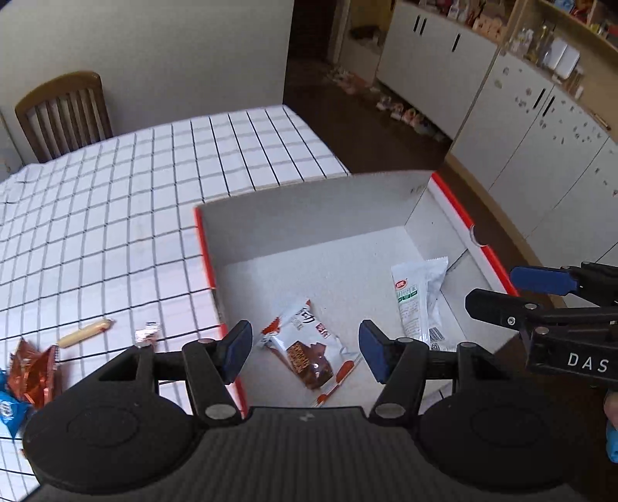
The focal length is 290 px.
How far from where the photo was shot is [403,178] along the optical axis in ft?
1.007

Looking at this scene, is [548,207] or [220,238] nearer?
[220,238]

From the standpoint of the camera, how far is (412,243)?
0.378 m

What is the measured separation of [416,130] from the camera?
75.72 inches

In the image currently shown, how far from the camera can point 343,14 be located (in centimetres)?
197.2

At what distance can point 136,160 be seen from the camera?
15.88 inches

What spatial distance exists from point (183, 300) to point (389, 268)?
0.813 feet

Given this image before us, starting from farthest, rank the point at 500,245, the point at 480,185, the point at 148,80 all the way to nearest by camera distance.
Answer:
1. the point at 480,185
2. the point at 500,245
3. the point at 148,80

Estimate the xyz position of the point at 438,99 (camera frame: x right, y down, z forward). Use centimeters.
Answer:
(90.1, -108.0, 160.4)

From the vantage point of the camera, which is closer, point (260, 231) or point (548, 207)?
point (260, 231)

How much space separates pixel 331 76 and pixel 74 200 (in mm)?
2525

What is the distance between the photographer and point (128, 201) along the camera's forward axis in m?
0.357

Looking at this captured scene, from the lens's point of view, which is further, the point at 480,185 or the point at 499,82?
the point at 480,185

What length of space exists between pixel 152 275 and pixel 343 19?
113.54 inches

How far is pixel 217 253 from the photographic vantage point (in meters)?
0.299

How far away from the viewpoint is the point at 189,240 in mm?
336

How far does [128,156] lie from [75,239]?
17.7 centimetres

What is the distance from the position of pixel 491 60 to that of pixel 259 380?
188.4 centimetres

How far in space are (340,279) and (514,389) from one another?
0.276 meters

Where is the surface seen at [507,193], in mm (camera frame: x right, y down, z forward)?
(1194, -386, 1387)

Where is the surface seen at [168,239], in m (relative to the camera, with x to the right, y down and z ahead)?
(-0.171, -0.024, 0.333)

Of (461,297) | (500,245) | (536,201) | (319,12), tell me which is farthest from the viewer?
(319,12)

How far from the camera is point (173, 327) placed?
276mm
